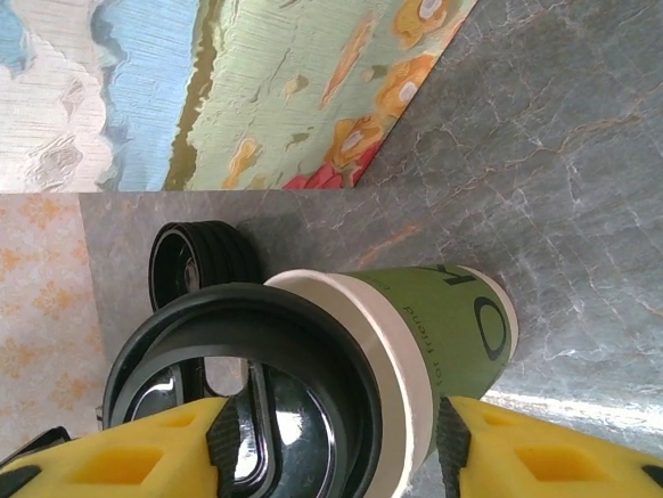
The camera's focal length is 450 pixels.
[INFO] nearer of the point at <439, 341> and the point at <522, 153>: the point at <439, 341>
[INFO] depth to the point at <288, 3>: 15.3 cm
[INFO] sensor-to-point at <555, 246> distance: 19.8 cm
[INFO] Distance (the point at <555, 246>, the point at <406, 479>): 12.4 cm
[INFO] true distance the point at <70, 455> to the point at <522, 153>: 20.1 cm
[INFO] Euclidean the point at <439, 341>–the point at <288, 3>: 12.7 cm
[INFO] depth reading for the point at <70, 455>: 6.6 cm
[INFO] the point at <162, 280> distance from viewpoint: 36.4 cm
